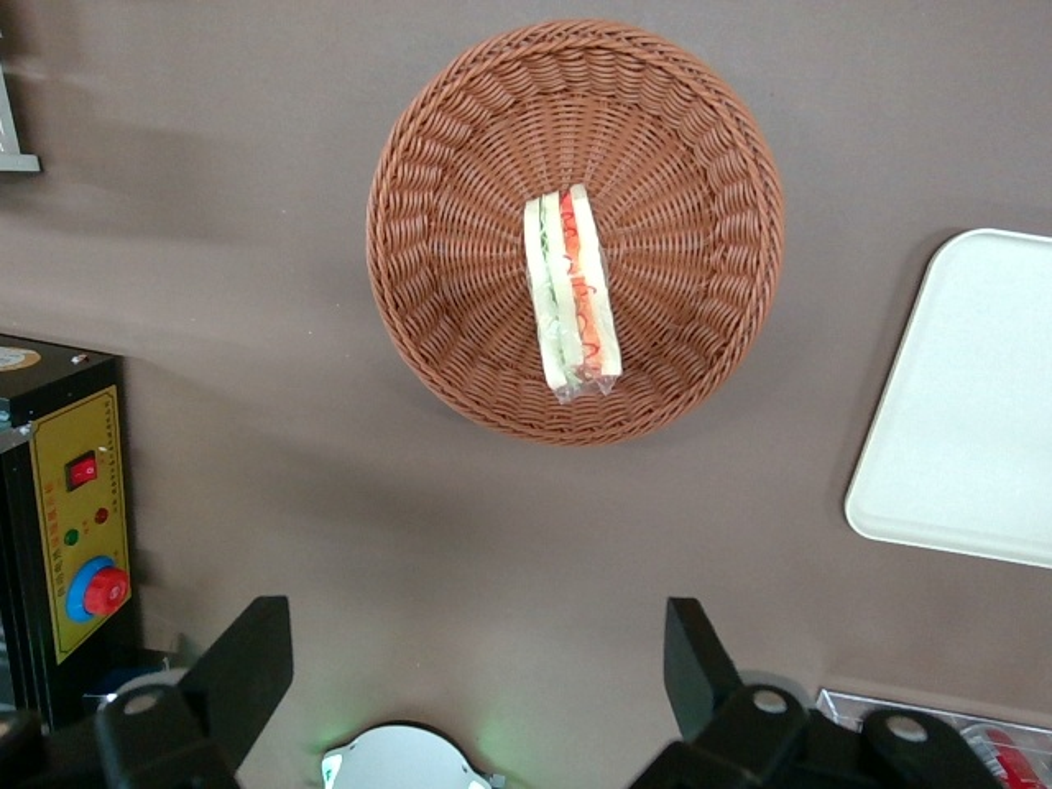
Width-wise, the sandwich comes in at 49 millimetres.
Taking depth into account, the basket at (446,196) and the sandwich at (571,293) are 141 millimetres apart.
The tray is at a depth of 514 millimetres.
